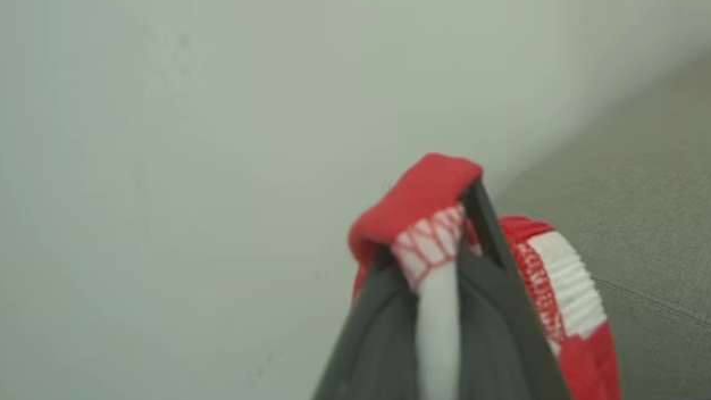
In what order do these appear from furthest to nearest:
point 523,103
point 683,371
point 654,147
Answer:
point 523,103
point 654,147
point 683,371

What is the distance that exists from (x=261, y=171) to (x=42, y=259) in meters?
0.22

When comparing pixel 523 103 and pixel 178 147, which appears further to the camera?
pixel 523 103

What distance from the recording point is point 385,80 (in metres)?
0.69

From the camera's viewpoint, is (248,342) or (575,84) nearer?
(248,342)

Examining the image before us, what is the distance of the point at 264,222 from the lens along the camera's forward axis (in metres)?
0.64

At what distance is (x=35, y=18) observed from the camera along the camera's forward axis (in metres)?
0.48

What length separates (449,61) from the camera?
0.74m

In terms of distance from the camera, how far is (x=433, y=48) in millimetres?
716

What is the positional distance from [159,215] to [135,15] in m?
0.19

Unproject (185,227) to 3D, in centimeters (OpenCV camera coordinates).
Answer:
(-17.0, 2.7, 59.6)

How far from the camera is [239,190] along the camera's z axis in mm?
617

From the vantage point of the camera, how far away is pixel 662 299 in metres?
0.46

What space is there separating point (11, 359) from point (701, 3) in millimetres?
1234

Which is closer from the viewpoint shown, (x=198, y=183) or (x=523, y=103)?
(x=198, y=183)

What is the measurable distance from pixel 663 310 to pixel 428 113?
1.300 feet

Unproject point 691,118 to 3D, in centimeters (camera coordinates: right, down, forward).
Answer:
(44.4, -10.7, 66.7)

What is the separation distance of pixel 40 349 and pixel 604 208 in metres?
0.57

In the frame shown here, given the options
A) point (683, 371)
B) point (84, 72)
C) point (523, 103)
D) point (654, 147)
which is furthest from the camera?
point (523, 103)

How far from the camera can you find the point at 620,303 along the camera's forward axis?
484mm

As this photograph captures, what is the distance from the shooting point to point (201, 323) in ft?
2.07

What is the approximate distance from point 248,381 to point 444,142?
392 millimetres

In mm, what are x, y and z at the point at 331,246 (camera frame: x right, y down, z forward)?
(-26, 56, 701)
